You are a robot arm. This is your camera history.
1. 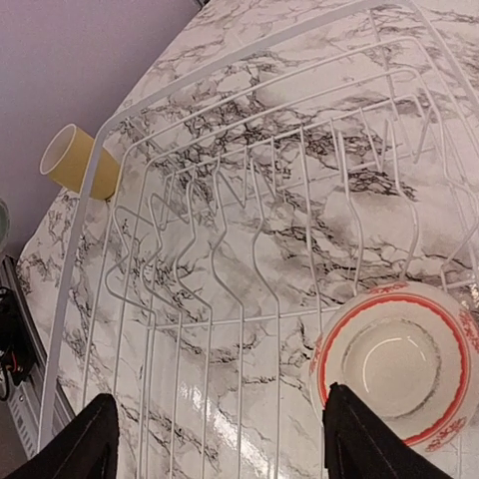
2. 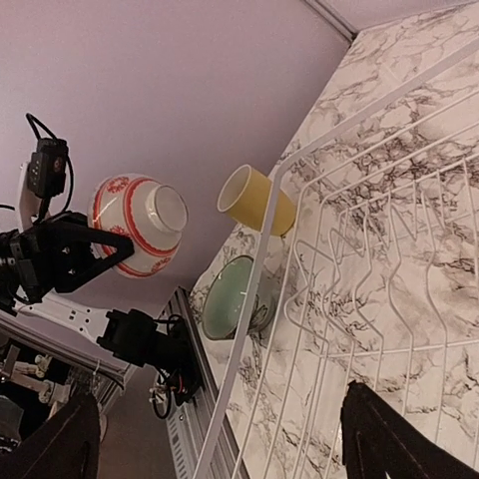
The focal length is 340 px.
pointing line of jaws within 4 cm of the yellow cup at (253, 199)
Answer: no
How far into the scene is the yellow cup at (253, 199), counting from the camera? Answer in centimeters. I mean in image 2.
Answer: I'd estimate 47.3 cm.
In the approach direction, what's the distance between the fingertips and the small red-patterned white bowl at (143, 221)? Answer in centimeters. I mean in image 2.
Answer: 22.3 cm or so.
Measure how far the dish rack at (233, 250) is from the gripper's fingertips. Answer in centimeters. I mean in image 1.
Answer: Looks like 23.2 cm.
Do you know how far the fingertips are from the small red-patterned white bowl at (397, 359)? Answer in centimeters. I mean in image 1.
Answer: 9.2 cm, roughly.
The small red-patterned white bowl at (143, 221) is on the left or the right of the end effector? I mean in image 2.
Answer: Left for the small red-patterned white bowl at (143, 221).
